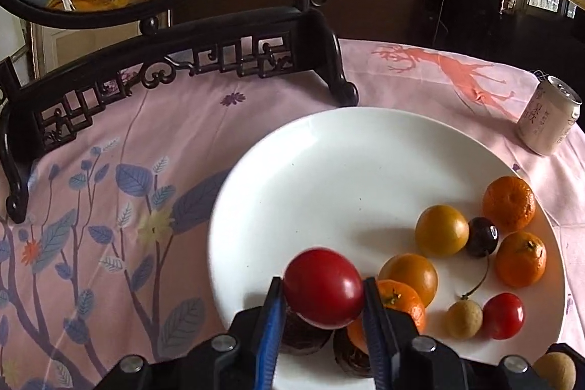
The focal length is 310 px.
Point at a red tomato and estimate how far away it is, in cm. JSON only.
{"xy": [323, 287], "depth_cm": 10.5}
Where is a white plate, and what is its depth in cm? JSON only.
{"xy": [345, 180], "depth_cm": 24.6}
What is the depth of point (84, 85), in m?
0.22
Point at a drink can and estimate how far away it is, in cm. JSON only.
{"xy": [549, 114], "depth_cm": 27.9}
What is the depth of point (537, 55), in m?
1.46
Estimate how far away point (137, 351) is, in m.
0.15
